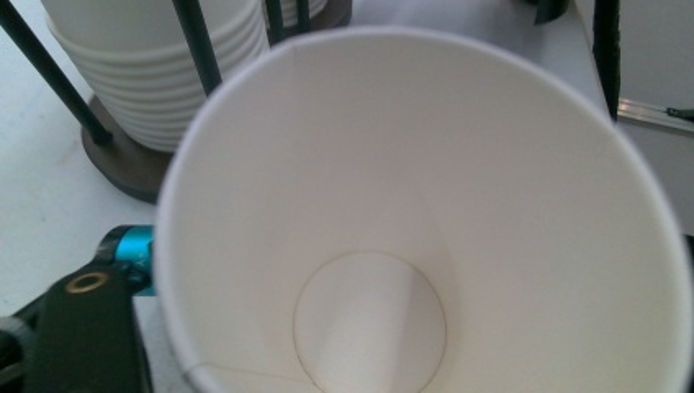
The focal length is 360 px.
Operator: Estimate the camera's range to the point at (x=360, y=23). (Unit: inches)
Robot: 9 inches
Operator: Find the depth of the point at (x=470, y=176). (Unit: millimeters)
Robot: 96 millimeters
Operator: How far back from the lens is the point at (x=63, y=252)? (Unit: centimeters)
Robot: 14 centimeters
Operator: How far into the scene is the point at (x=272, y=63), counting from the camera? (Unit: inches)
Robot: 3 inches
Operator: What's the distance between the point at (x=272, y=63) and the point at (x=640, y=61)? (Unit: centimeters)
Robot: 156 centimeters
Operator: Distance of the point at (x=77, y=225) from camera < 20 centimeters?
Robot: yes
